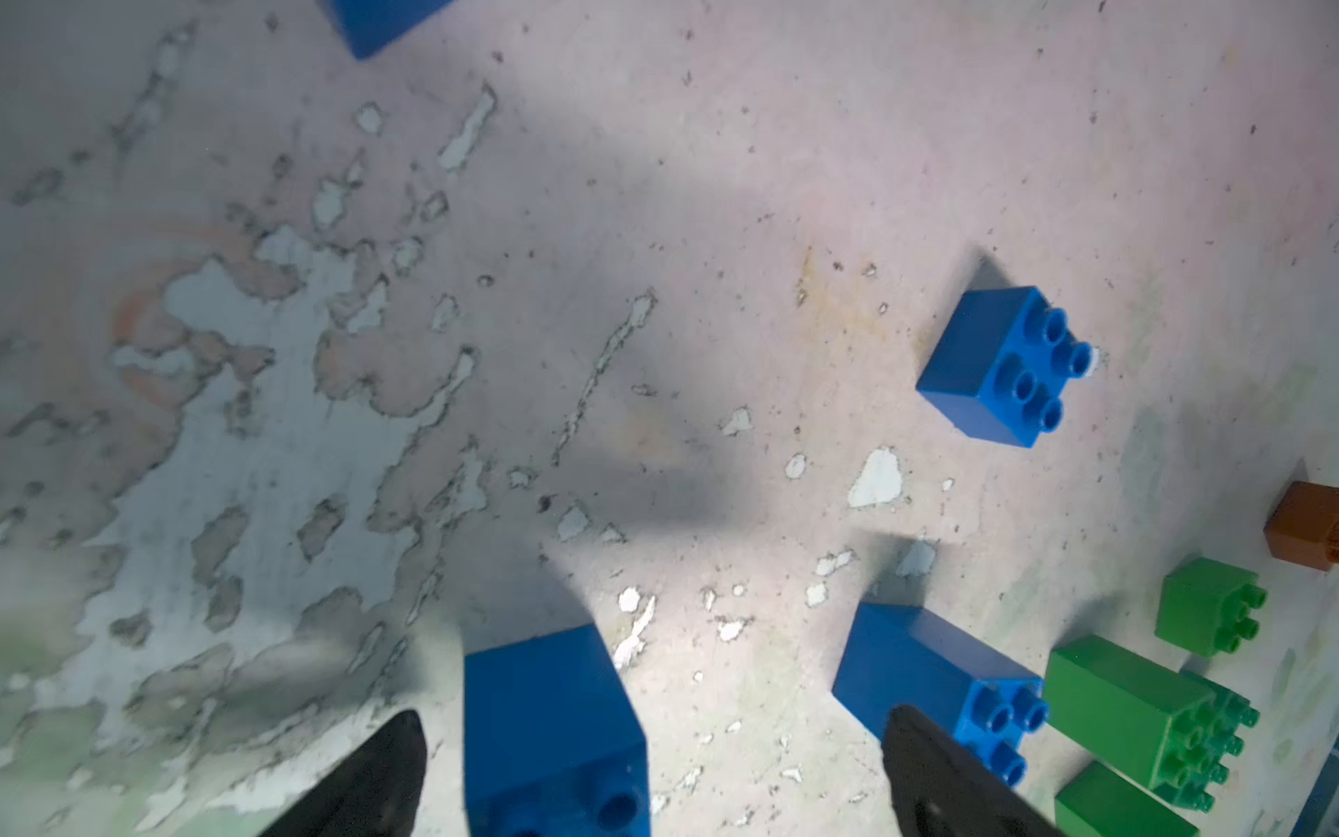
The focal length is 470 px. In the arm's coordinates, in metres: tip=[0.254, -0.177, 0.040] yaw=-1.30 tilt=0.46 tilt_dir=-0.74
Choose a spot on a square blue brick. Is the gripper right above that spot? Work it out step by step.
Square blue brick: at (551, 732)
Where the gripper would land: (613, 635)
Error right in the picture ≈ -0.021 m
Error up in the picture ≈ 0.003 m
Picture right, in the arm's axes = (cos(yaw), sin(yaw)) = (cos(-1.30), sin(-1.30)) = (0.267, -0.964)
Picture up, in the arm's axes = (-sin(yaw), cos(yaw)) = (0.964, 0.267)
Move = error right × picture right + error up × picture up = -0.021 × (0.267, -0.964) + 0.003 × (0.964, 0.267) = (-0.003, 0.021) m
Target = tip + move = (0.254, -0.177) + (-0.003, 0.021) = (0.251, -0.156) m
Length of the move = √((-0.003)² + 0.021²) = 0.021 m
Lined up (within 0.02 m)? 0.021 ≥ 0.02, so no
